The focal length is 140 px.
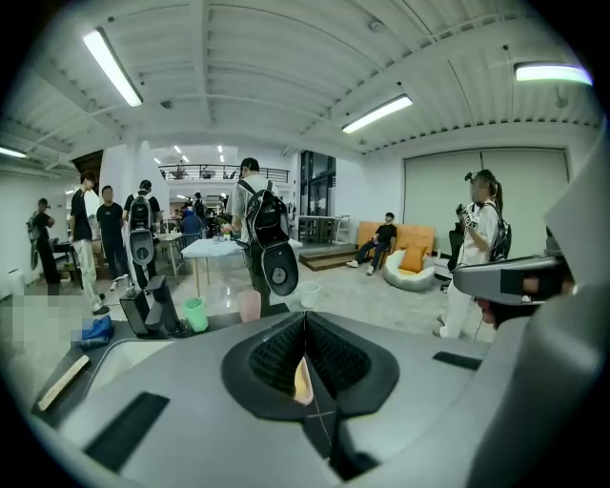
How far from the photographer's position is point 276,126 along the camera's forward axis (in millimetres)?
2559

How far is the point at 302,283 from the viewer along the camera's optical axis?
192.5 cm

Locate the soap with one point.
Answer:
(301, 381)

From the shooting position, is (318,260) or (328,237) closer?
(318,260)

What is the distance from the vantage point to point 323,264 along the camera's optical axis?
3.146 meters

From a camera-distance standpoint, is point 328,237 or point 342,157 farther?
point 328,237

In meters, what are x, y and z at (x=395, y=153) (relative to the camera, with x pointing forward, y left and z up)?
(2.963, -2.383, 2.231)

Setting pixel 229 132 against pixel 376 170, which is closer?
pixel 229 132

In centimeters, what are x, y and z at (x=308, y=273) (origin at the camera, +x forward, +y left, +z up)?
(290.9, -14.9, -64.1)

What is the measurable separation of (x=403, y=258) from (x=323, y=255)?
173.4 cm

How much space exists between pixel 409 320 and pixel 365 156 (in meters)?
4.269

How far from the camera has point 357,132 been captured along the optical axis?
2.637 m

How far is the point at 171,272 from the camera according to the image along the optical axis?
2.305 metres

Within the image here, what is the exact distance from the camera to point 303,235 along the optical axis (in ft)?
15.627

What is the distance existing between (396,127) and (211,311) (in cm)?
448.0

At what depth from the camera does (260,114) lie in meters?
2.127

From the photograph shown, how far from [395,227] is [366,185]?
1558 mm

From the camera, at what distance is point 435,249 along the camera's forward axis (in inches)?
99.86
